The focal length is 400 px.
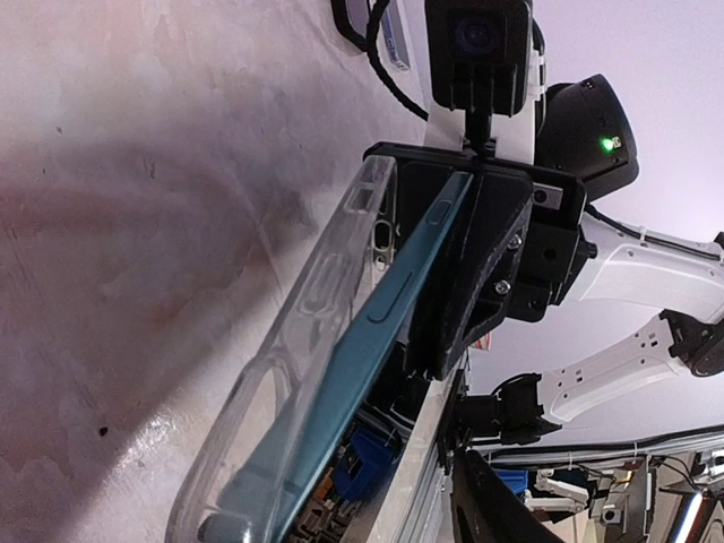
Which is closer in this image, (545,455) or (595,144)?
(595,144)

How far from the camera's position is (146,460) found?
0.10 meters

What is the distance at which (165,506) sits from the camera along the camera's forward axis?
104 millimetres

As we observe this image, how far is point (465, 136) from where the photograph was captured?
0.520ft

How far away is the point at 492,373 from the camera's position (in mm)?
751

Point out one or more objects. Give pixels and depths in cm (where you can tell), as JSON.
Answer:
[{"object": "clear case", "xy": [300, 351]}, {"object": "phone", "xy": [385, 328], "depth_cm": 7.1}]

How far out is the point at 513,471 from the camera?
2.434 ft

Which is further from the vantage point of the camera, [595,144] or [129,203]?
[595,144]

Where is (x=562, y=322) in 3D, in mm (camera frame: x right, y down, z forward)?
(370, 93, 676)

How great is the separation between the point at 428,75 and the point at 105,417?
0.67 metres

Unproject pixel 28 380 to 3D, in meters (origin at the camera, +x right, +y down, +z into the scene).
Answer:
(-0.082, 0.026, 0.071)

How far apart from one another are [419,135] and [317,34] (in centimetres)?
30.1

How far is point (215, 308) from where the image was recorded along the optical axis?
0.14 meters

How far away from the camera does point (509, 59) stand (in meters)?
0.11

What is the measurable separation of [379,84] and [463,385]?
0.49 metres

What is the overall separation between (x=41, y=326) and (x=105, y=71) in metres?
0.08

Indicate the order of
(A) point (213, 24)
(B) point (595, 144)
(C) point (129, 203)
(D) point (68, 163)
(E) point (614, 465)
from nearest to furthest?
(D) point (68, 163) → (C) point (129, 203) → (A) point (213, 24) → (B) point (595, 144) → (E) point (614, 465)

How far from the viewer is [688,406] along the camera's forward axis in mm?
601
